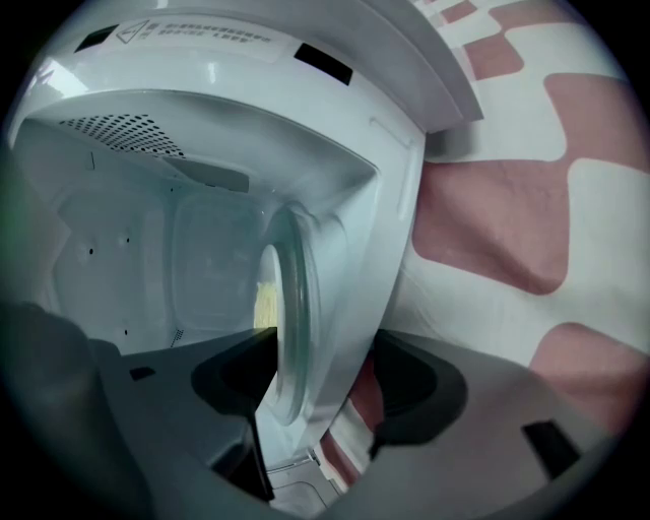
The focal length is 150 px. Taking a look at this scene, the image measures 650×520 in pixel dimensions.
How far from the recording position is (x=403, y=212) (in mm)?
67

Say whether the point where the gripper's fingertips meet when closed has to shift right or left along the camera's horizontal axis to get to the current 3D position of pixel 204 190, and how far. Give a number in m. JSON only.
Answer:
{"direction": "left", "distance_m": 0.192}

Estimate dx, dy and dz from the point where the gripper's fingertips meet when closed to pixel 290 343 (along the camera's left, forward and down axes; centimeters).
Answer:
(1.6, -1.4, 0.5)

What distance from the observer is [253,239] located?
0.275 metres

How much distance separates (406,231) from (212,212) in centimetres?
29.0

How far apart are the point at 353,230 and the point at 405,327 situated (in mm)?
67

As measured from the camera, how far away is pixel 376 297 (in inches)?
2.81

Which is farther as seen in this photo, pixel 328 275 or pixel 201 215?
pixel 201 215

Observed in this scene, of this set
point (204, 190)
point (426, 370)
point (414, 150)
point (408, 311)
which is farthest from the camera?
point (204, 190)

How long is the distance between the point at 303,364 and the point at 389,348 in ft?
0.167

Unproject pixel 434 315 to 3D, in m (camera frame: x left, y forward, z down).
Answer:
(-0.058, 0.070, 0.032)

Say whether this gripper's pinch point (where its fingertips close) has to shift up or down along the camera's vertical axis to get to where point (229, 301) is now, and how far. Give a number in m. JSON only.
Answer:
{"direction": "down", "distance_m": 0.038}

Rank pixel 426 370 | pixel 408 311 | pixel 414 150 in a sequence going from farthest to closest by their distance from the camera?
1. pixel 408 311
2. pixel 414 150
3. pixel 426 370

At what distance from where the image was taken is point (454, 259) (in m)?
0.066

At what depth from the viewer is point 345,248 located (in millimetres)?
72

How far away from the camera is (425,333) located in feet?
0.235

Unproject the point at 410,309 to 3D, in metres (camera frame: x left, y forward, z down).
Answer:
(-0.050, 0.082, 0.032)

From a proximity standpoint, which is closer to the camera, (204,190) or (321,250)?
(321,250)

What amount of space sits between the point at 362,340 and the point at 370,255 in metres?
0.059

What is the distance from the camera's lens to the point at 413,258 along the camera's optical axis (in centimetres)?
8.6

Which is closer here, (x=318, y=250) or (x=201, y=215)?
(x=318, y=250)

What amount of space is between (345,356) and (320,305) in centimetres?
3.1

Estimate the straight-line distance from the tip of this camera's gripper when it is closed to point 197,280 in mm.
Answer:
267

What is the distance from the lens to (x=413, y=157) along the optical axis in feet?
0.205

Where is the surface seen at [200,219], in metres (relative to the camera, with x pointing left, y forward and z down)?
(0.216, 0.218, -0.063)

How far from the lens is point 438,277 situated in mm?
72
